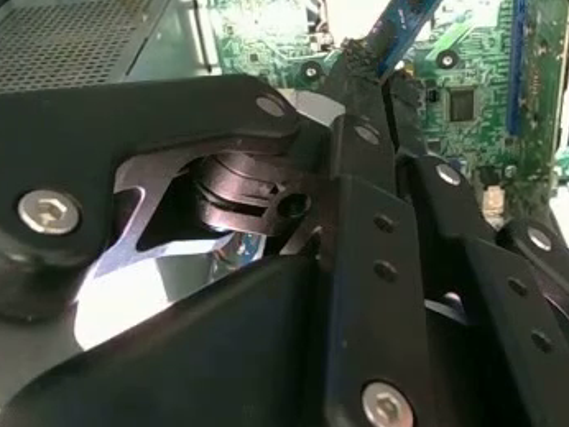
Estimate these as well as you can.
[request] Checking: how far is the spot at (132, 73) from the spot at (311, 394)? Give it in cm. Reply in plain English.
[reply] Around 19.3 cm.
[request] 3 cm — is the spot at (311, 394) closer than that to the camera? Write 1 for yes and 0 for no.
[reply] 0
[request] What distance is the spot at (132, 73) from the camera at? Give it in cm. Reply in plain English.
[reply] Approximately 24.0 cm.
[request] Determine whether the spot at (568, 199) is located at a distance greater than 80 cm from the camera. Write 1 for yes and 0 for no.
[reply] 0
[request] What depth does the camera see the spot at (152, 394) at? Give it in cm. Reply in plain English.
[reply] Roughly 6.5 cm from the viewpoint.
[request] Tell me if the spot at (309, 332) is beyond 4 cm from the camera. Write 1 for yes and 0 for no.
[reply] 1
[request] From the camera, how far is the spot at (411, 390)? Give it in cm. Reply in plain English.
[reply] I'd estimate 7.1 cm.
